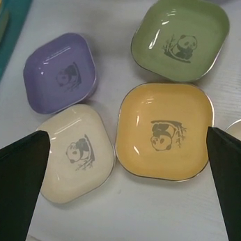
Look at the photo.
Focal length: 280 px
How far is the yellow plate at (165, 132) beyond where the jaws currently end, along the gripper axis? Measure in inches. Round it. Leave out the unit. 6
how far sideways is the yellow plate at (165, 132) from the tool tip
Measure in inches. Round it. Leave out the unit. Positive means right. 2
